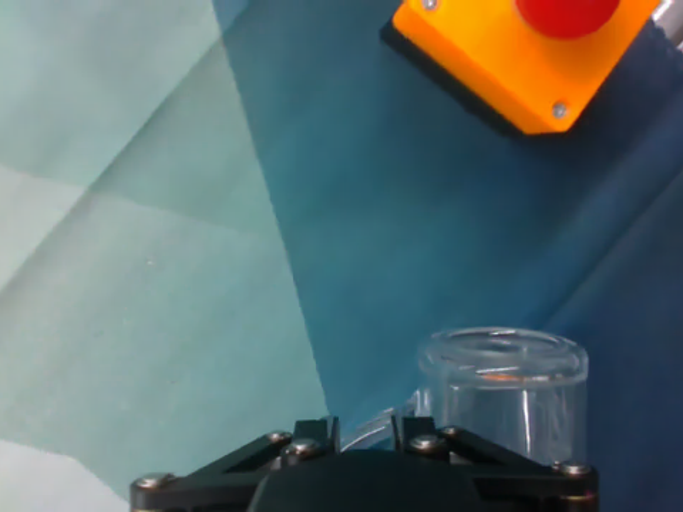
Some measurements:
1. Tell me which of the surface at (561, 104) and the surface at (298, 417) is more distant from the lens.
It's the surface at (298, 417).
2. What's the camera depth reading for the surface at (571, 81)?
Close to 9.5 in.
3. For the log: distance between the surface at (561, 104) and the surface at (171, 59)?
Roughly 6.5 in.
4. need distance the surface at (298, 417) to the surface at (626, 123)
That's roughly 8.5 in.
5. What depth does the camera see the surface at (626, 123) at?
About 12.3 in.
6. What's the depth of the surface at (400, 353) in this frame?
The camera is 12.5 in from the surface at (400, 353).
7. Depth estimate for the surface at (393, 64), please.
Roughly 11.6 in.
